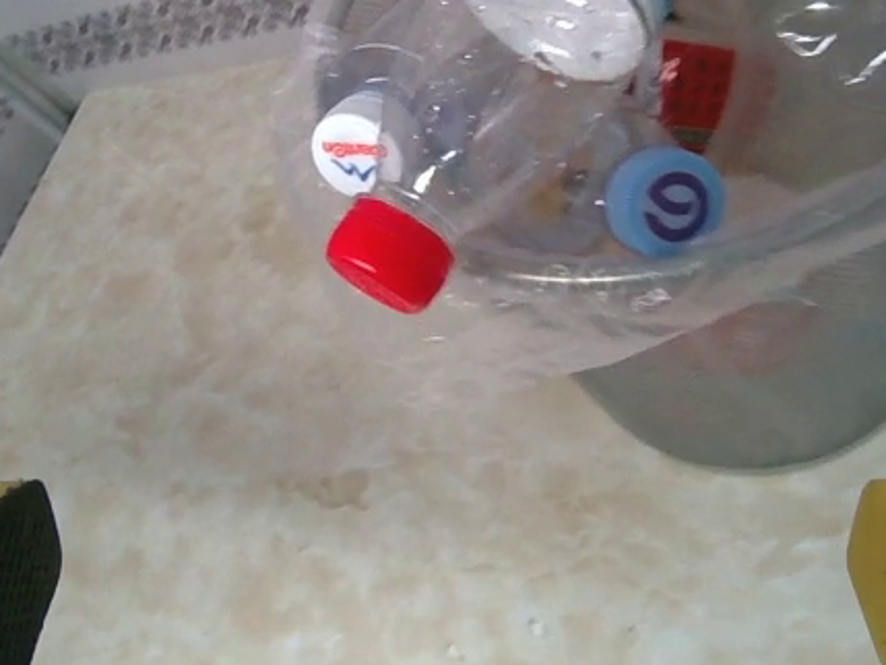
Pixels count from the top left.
L/R of the white cap near (350,149) w.r.t. gripper	Left.
viewer distance to the white cap near (350,149)	10.1 inches.
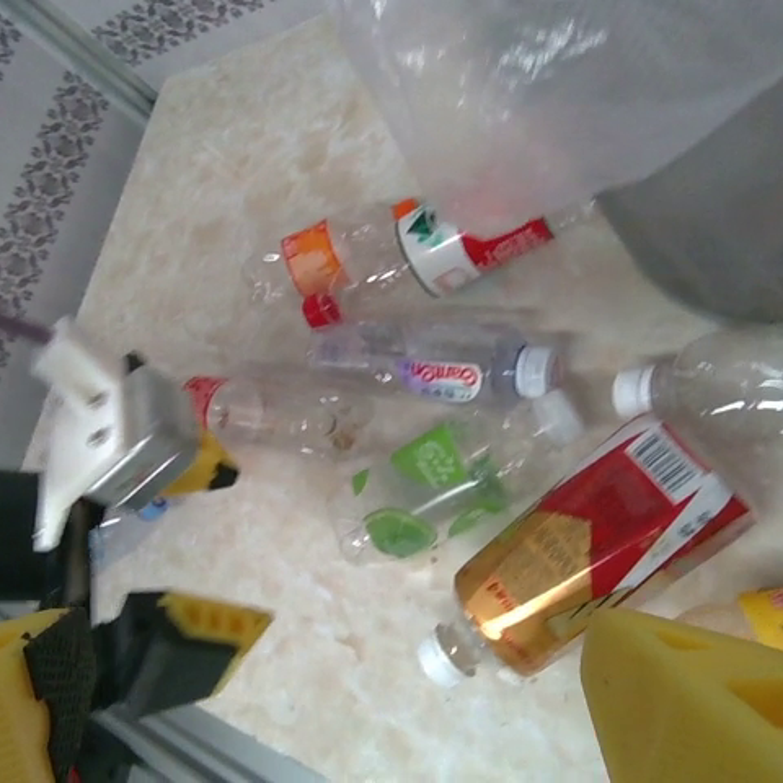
L/R of the red label near (490,253) w.r.t. gripper	Right.
viewer distance to the red label near (490,253)	16.8 inches.
